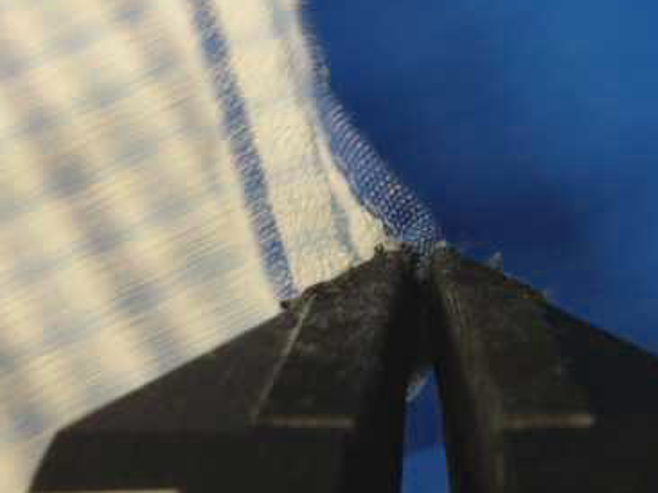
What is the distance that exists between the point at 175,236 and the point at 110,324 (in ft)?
0.058

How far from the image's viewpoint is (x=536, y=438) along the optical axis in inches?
3.29

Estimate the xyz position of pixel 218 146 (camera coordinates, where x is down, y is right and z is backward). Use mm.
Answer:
(-17, -18, -195)

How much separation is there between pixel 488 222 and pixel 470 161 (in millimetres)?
12

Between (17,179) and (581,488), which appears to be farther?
(17,179)

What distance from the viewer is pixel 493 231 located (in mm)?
204

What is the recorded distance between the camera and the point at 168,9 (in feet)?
0.648

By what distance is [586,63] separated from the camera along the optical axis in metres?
0.212

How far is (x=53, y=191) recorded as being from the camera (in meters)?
0.190

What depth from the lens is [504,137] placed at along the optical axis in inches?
8.23

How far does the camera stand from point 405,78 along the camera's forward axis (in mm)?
212

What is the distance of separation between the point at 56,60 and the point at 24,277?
0.119ft

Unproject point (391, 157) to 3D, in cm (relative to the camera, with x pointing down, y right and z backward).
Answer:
(-1.6, 1.1, -20.8)

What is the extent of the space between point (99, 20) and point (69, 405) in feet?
0.210

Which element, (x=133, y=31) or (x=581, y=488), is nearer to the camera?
(x=581, y=488)

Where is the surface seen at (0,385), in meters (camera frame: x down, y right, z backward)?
(0.022, -0.053, -0.192)

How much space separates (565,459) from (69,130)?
130 mm

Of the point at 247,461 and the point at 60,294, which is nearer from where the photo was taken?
the point at 247,461

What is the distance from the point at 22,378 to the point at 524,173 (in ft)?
0.302

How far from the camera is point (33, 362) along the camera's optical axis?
19.2 centimetres

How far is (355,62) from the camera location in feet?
0.698
